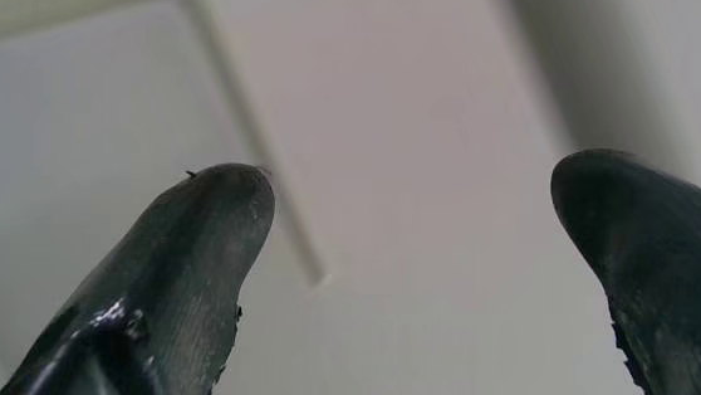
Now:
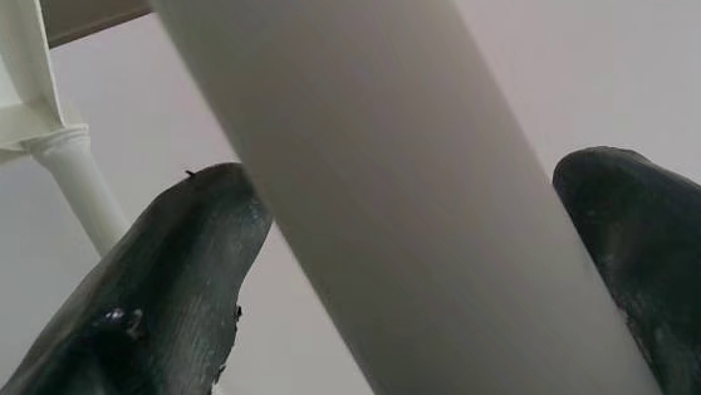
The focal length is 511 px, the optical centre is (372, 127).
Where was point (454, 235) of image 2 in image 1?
out of view
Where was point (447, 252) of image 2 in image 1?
out of view
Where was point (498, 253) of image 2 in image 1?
out of view
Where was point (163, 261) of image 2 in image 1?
on the gripper
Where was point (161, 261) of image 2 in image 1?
on the gripper
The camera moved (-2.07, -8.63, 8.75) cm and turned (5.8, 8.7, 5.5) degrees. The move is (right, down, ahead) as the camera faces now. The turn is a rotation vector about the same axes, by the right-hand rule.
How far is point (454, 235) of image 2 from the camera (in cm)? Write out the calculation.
Match in image 1: out of view, so can't triangulate
Depth by eye ≈ 5.9 cm
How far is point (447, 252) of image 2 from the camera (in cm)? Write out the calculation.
Match in image 1: out of view, so can't triangulate
Depth by eye ≈ 5.9 cm
